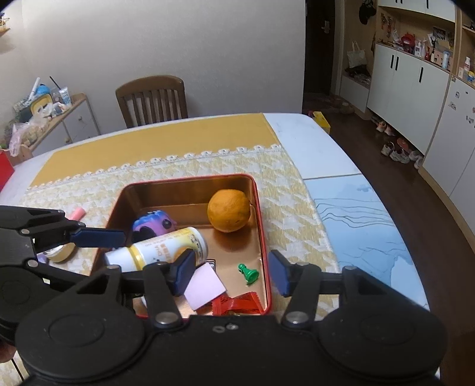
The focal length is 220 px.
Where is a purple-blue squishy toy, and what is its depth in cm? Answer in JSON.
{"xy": [151, 224], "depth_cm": 24.0}
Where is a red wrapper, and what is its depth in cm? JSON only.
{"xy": [237, 302], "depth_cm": 19.9}
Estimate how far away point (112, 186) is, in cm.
38.6
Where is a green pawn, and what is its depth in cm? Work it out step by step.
Pixel: (248, 273)
Opposite edges: (245, 265), (255, 282)
Size in the image = sqrt((255 - 245)^2 + (282 - 265)^2) = 20 px
Actual size: about 2.3 cm
Distance from the camera = focal length * actual size / size in the image = 220 * 2.3 / 20 = 25.3 cm
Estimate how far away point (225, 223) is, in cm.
25.8
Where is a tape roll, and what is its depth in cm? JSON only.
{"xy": [60, 252], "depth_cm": 25.4}
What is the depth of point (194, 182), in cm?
29.1
